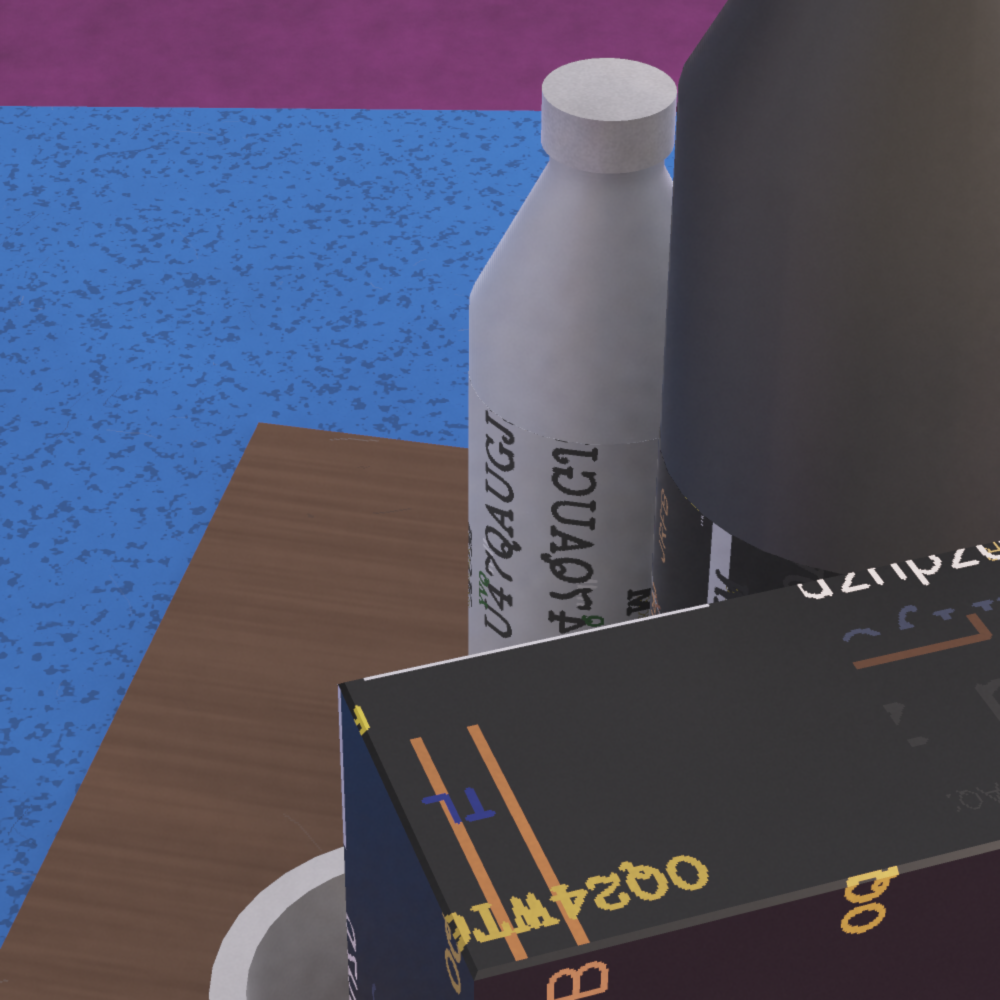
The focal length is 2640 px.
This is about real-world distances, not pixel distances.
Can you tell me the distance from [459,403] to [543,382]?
0.219 m

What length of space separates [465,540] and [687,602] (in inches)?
9.36

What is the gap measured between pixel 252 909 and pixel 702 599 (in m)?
0.127

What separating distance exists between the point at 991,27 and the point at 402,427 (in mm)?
385

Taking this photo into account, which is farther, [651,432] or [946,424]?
[651,432]

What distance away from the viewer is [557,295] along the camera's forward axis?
1.946 ft

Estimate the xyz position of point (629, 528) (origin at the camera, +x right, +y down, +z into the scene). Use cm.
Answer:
(3.0, 0.7, 62.0)

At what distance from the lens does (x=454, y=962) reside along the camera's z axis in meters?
0.338

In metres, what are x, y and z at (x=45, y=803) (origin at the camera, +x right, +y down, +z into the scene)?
(-0.115, 0.077, 0.670)

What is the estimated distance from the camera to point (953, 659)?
38.0cm

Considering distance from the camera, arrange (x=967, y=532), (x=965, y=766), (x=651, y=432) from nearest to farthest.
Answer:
(x=965, y=766)
(x=967, y=532)
(x=651, y=432)

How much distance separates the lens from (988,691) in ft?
1.228

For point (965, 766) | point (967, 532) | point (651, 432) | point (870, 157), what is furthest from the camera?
point (651, 432)

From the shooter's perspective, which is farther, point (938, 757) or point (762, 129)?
point (762, 129)

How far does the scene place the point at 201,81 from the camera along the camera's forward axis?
268.2 centimetres

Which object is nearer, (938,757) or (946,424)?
(938,757)

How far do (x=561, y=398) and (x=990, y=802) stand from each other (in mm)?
257

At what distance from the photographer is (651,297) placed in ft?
1.945

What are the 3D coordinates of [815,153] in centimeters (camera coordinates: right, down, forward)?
(5.4, -5.9, 45.1)

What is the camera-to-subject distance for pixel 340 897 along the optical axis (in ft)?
1.915

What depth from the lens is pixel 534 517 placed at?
62.2cm

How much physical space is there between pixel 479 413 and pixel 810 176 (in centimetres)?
18.3

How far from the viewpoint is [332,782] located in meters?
0.675
